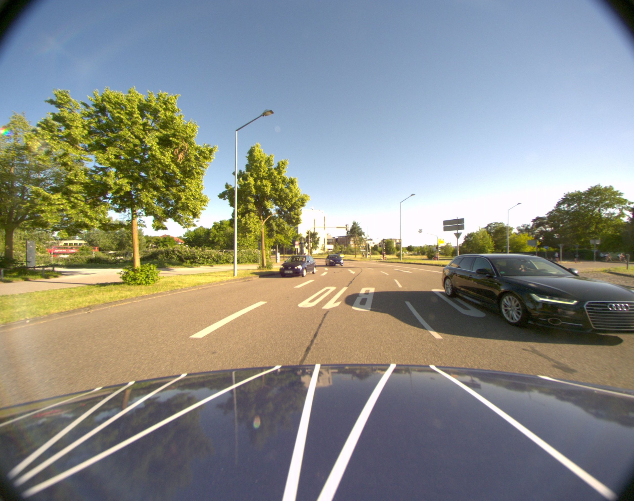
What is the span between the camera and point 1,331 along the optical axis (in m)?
4.73

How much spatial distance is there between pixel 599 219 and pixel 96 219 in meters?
98.8

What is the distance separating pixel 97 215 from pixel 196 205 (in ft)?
11.5

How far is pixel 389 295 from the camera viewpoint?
27.9 ft

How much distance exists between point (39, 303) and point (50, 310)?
1.77 metres

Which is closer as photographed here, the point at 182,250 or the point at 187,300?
the point at 187,300

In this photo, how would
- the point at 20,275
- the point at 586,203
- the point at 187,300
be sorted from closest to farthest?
the point at 187,300
the point at 20,275
the point at 586,203

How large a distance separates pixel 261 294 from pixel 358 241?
59337mm

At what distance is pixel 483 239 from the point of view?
48.6 meters

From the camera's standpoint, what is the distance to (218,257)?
1103 inches

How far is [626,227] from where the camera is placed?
154ft

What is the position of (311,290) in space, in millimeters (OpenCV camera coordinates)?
(-284, 1661, 9793)

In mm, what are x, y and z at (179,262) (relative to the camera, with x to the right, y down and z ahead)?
(-16298, 1096, 26140)

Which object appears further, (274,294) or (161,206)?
(161,206)

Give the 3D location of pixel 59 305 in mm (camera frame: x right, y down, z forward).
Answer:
(-8156, 1667, 7015)

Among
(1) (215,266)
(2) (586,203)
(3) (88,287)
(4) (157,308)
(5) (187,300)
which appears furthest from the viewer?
(2) (586,203)

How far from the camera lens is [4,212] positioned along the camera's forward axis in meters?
11.0

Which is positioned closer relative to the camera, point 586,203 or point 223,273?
point 223,273

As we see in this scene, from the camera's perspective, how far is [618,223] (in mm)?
50779

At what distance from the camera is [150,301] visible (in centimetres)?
786

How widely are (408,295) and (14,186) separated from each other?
19.1 m

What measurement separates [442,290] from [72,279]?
18.8m

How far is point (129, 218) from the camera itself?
11.1m
